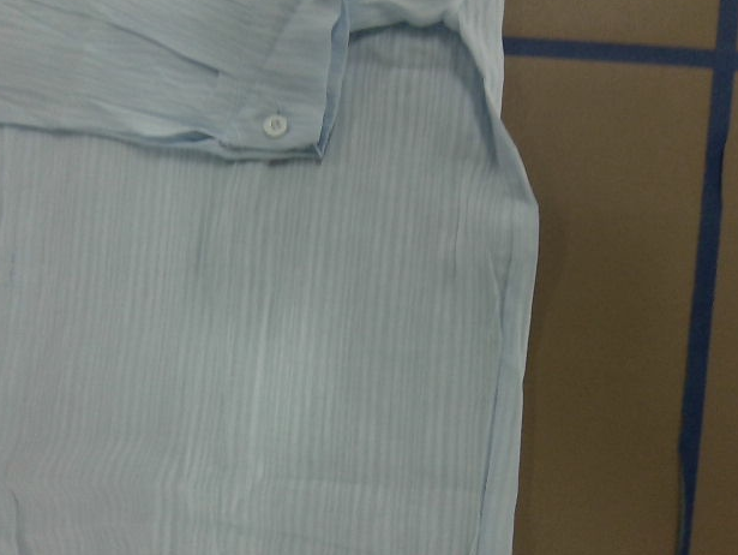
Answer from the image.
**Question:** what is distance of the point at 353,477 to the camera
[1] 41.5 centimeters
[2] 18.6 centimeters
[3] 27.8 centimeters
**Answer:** [3] 27.8 centimeters

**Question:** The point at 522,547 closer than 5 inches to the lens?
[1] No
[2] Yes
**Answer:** [1] No

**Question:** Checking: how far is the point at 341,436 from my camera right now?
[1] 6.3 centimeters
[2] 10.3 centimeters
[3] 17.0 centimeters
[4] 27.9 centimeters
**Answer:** [4] 27.9 centimeters

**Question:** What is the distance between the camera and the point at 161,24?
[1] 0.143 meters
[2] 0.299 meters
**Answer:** [2] 0.299 meters

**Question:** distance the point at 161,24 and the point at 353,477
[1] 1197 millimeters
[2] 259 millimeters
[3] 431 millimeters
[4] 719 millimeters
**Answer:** [2] 259 millimeters

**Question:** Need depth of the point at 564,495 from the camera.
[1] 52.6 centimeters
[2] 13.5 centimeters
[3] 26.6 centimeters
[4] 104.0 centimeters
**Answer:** [3] 26.6 centimeters

